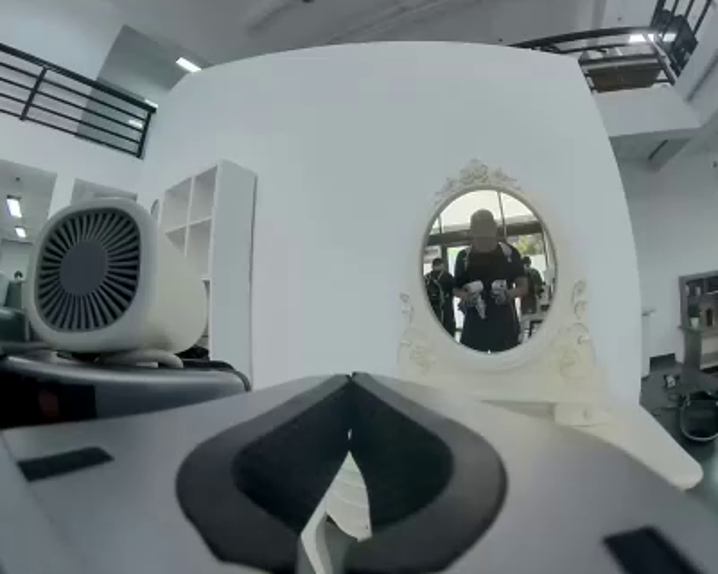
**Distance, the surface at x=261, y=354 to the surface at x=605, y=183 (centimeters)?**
162.1 cm

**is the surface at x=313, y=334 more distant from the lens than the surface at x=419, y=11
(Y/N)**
N

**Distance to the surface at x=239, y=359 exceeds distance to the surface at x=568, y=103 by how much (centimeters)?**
66.4 cm

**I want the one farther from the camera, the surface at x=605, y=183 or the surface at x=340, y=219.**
the surface at x=340, y=219

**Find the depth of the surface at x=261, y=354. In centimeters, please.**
136.6 cm

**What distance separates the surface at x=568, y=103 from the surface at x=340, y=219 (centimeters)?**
100.3 cm

